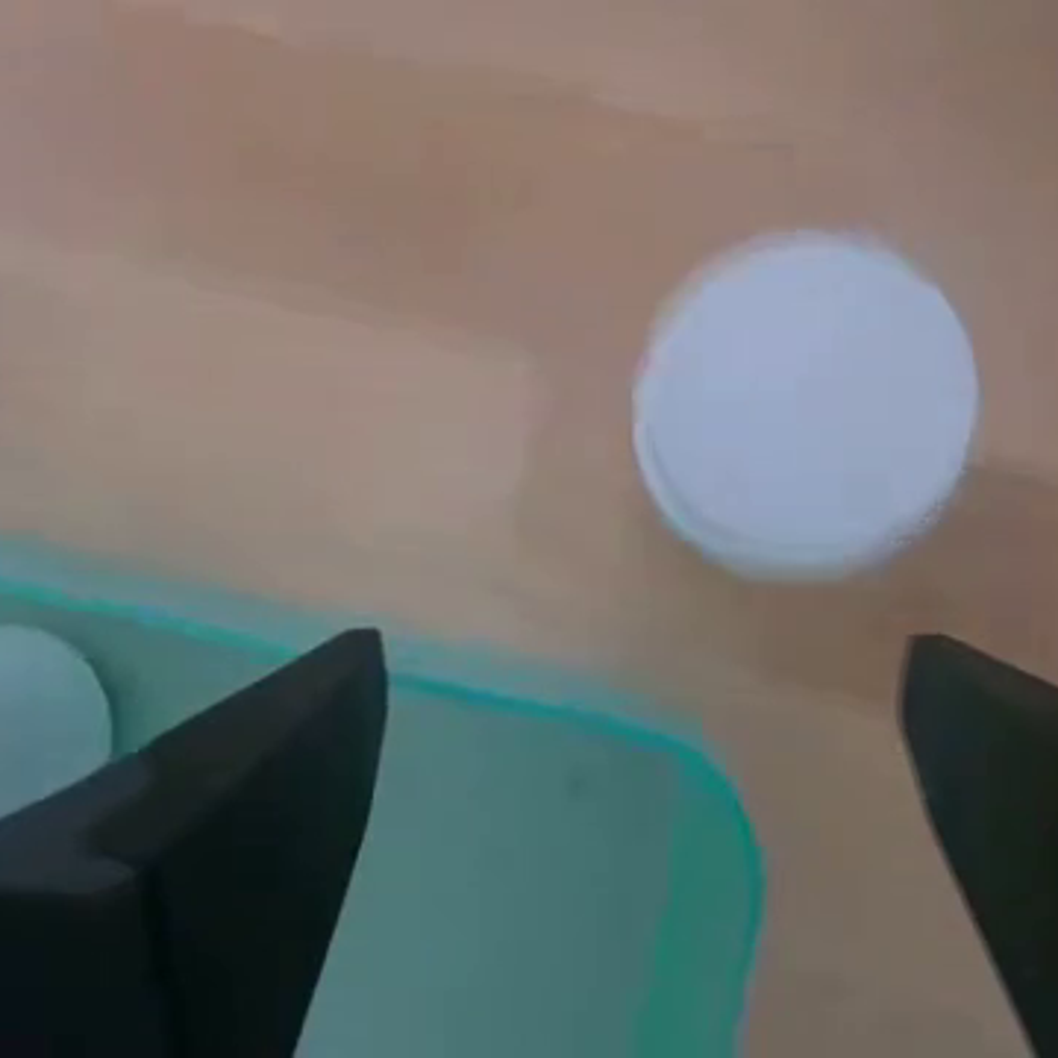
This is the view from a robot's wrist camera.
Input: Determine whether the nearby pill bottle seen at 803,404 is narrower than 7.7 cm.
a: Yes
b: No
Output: a
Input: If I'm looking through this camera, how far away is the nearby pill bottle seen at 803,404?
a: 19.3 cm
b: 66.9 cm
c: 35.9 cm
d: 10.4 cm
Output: d
